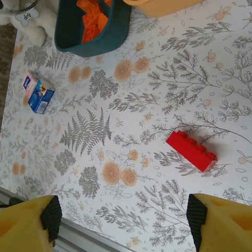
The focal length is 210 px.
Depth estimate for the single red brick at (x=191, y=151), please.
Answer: 10.4 in
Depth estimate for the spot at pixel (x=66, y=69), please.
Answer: 19.8 in
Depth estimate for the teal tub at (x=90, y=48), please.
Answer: 15.4 in
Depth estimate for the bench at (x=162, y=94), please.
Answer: 13.3 in
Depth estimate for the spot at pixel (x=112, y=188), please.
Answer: 14.6 in
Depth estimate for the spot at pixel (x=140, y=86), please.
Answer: 14.4 in
